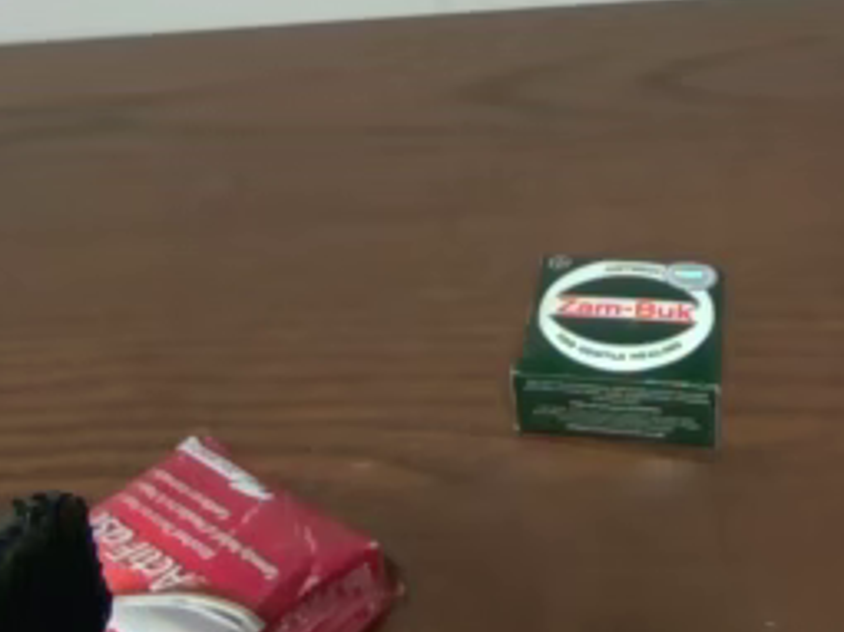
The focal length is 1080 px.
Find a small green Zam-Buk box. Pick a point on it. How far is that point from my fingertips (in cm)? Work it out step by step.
Where the fingertips would meet: at (574, 541), depth ≈ 9.5 cm
Small green Zam-Buk box: at (617, 375), depth ≈ 32.0 cm
Forward = object depth − fingertip depth = 32.0 − 9.5 = 22.5 cm
Right of the fingertips ≈ 1.0 cm
Down from the fingertips ≈ 3.0 cm
Straight-line distance = √(forward² + right² + down²) = √(22.5² + 1.0² + 3.0²) = 22.7 cm
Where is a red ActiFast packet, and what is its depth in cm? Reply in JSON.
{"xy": [249, 584], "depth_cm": 24.8}
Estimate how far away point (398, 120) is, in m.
0.515
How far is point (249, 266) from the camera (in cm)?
42.1
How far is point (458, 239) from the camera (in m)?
0.429
